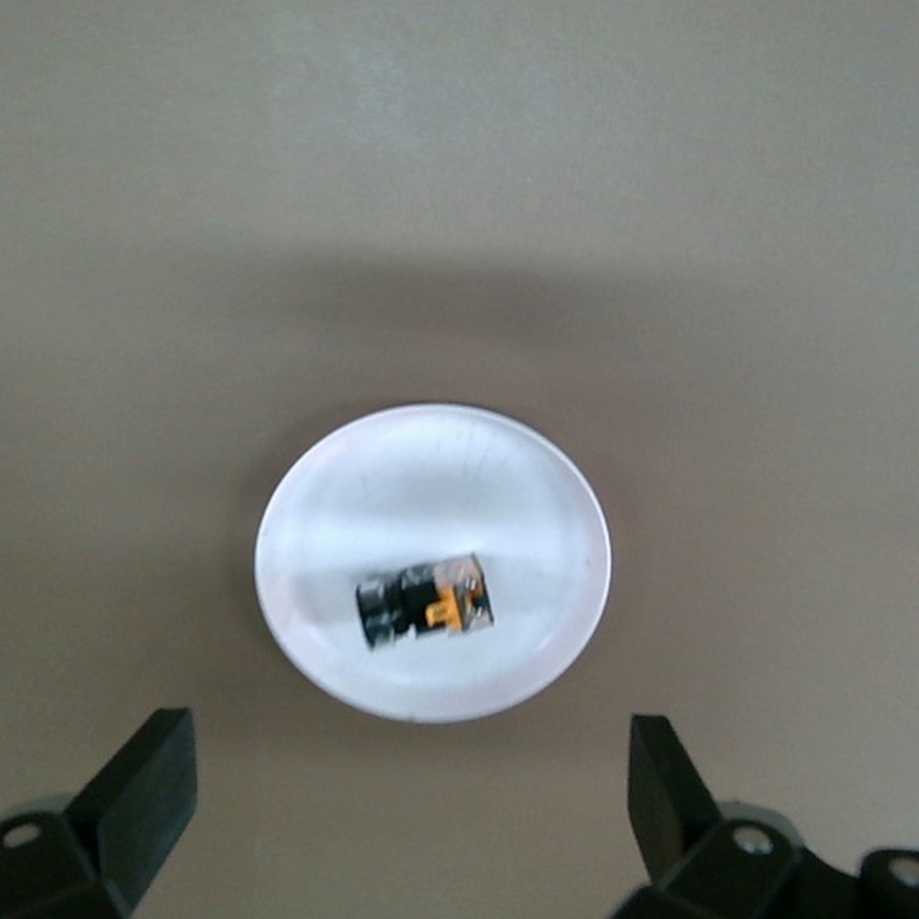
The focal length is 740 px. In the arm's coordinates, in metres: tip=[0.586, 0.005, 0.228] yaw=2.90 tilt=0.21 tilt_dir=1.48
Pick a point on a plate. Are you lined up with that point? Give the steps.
Plate: at (414, 483)
Going straight down, the gripper lands at: (427, 439)
Gap right in the image ≈ -0.007 m
Gap up in the image ≈ -0.024 m
Image right, in the arm's axes = (cos(yaw), sin(yaw)) = (cos(2.90), sin(2.90)) = (-0.971, 0.239)
Image up, in the arm's axes = (-sin(yaw), cos(yaw)) = (-0.239, -0.971)
Move = gap right * image right + gap up * image up = -0.007 * (-0.971, 0.239) + (-0.024) * (-0.239, -0.971) = (0.013, 0.022) m
New position = tip + move = (0.586, 0.005) + (0.013, 0.022) = (0.599, 0.027) m
Distance to move = sqrt(0.013^2 + 0.022^2) = 0.026 m
Lined up (within 0.02 m)? 0.026 >= 0.02, so no
